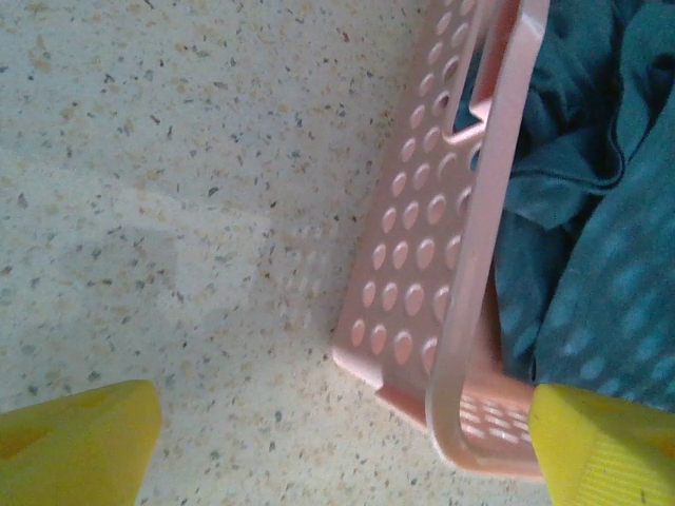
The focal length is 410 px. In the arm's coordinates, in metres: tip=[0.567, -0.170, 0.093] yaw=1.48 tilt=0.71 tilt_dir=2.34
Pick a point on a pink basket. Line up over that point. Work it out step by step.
Pink basket: pixel (418, 331)
Spot straight below the gripper: (251, 349)
Offset right in the image ≈ 0.031 m
Offset up in the image ≈ 0.012 m
Image right, in the arm's axes = (cos(yaw), sin(yaw)) = (cos(1.48), sin(1.48)) = (0.091, 0.996)
Image up, in the arm's axes = (-sin(yaw), cos(yaw)) = (-0.996, 0.091)
Move = offset right * image right + offset up * image up = 0.031 * (0.091, 0.996) + 0.012 * (-0.996, 0.091) = (-0.009, 0.032) m
New position = tip + move = (0.567, -0.170) + (-0.009, 0.032) = (0.558, -0.138) m
Distance to move = sqrt((-0.009)^2 + 0.032^2) = 0.033 m
Lined up already (within 0.02 m)? 0.033 >= 0.02, so no
